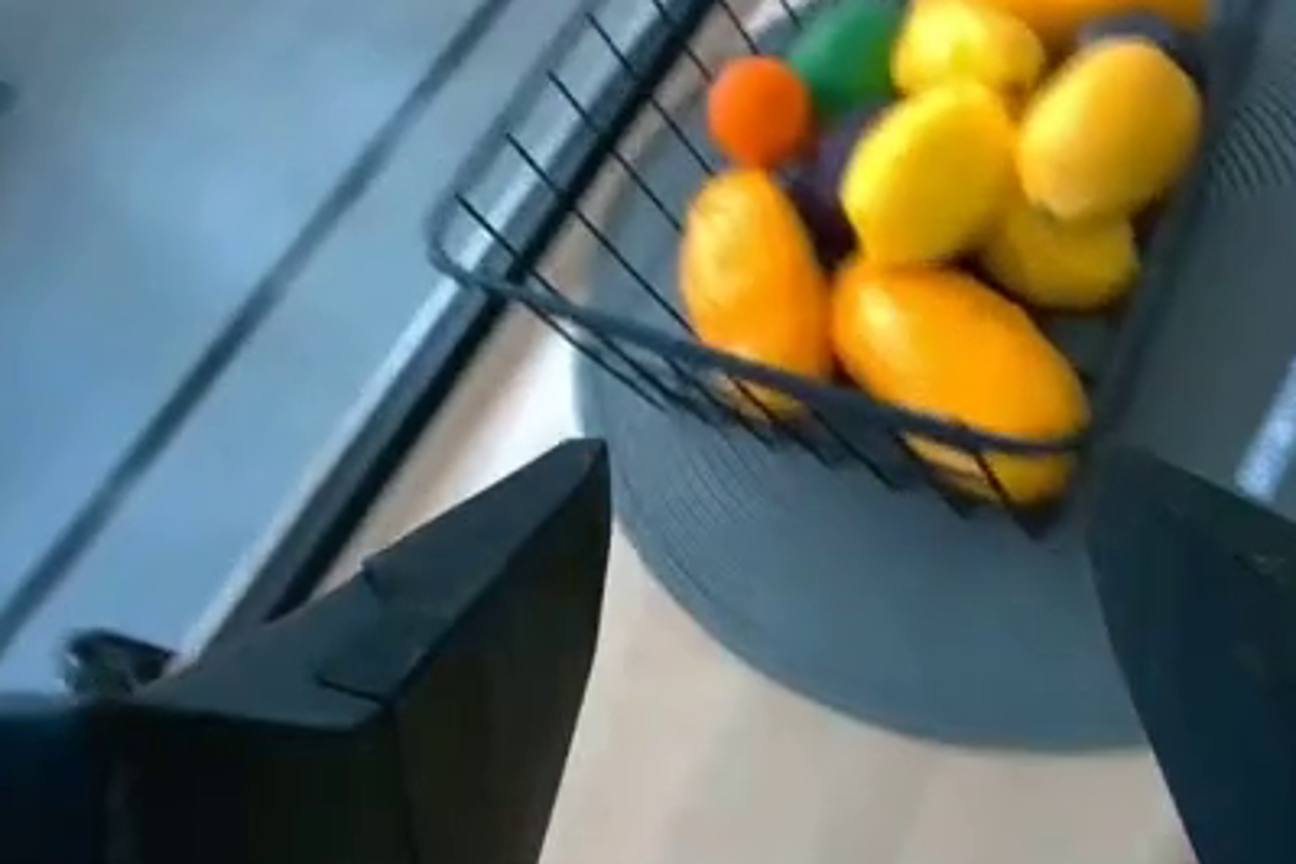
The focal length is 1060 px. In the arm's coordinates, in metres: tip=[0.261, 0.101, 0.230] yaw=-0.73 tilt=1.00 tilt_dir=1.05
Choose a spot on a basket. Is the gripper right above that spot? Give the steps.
Basket: at (670, 43)
Spot straight below the gripper: (1077, 849)
Gap right in the picture ≈ -0.135 m
Gap up in the picture ≈ 0.367 m
Picture right, in the arm's axes = (cos(yaw), sin(yaw)) = (cos(-0.73), sin(-0.73)) = (0.745, -0.667)
Picture up, in the arm's axes = (-sin(yaw), cos(yaw)) = (0.667, 0.745)
Move = gap right * picture right + gap up * picture up = -0.135 * (0.745, -0.667) + 0.367 * (0.667, 0.745) = (0.144, 0.363) m
Goal = tip + move = (0.261, 0.101) + (0.144, 0.363) = (0.405, 0.464) m
Distance to move = sqrt(0.144^2 + 0.363^2) = 0.391 m
Lined up (within 0.02 m)? 0.391 >= 0.02, so no
